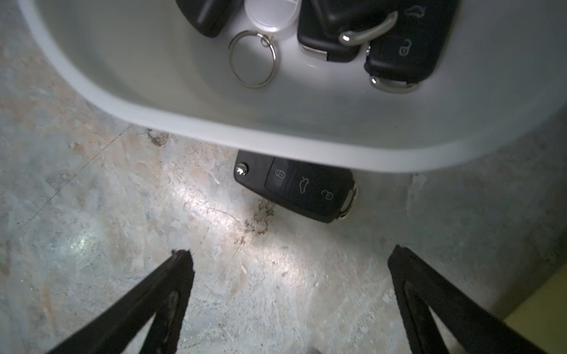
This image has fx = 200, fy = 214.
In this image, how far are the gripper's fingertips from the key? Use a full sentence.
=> The key sits 0.046 m from the gripper's fingertips.
